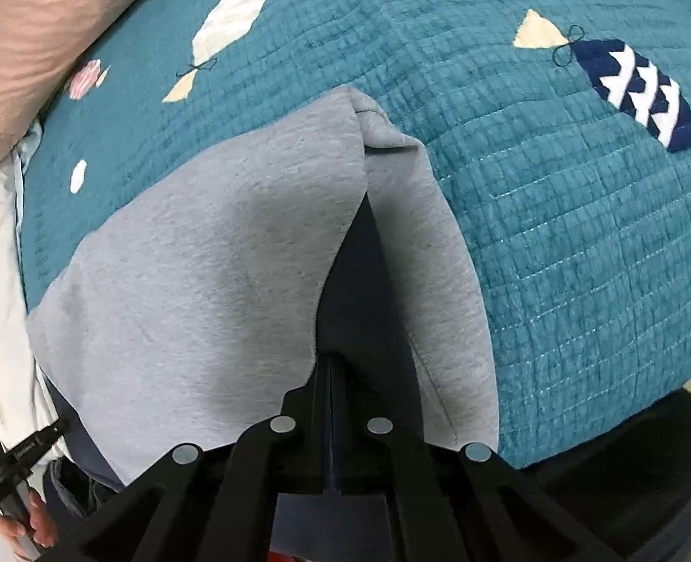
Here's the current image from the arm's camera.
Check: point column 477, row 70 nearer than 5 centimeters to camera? nope
